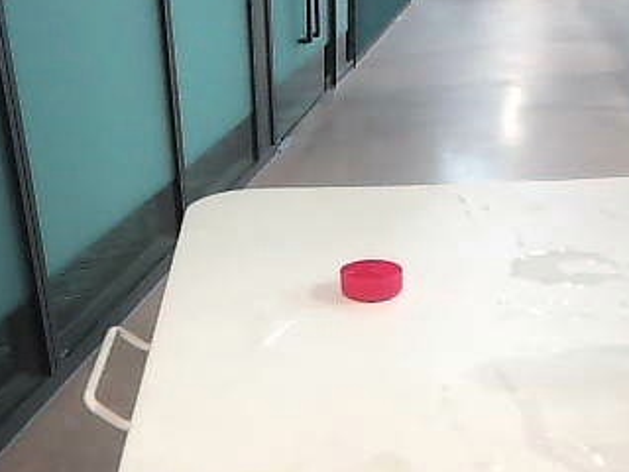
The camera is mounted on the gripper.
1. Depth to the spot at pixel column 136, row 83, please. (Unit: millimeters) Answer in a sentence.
The distance from the camera to the spot at pixel column 136, row 83 is 2450 millimeters.
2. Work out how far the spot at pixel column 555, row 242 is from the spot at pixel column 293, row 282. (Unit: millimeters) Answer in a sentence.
The distance separating the spot at pixel column 555, row 242 and the spot at pixel column 293, row 282 is roughly 156 millimeters.
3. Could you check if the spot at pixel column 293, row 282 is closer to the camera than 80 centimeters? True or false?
True
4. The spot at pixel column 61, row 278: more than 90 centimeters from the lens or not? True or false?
True
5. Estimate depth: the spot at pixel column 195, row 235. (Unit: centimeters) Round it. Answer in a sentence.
The spot at pixel column 195, row 235 has a depth from the camera of 57 centimeters.
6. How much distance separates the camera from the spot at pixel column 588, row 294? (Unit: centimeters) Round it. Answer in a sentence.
The camera is separated from the spot at pixel column 588, row 294 by 46 centimeters.
